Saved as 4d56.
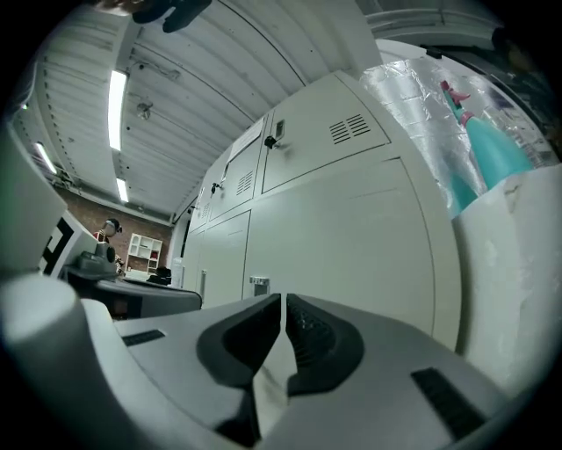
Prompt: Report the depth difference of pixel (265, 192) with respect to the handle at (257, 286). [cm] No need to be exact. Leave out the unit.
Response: 6

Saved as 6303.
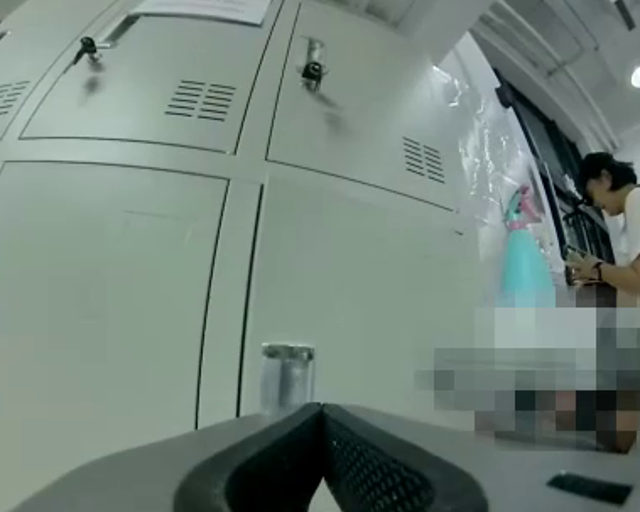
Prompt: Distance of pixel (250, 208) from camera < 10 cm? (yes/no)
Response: no

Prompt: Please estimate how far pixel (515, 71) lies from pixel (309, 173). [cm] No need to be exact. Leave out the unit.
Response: 503

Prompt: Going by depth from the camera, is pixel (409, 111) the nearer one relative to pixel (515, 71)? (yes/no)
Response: yes

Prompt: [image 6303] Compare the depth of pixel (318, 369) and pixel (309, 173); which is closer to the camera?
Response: pixel (318, 369)

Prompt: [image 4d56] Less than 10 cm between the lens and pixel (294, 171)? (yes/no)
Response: no

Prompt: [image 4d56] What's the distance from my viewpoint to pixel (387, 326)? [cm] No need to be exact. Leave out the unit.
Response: 5

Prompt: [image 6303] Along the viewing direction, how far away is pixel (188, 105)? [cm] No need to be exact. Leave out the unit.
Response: 24

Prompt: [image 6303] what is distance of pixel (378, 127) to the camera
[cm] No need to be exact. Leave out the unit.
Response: 32

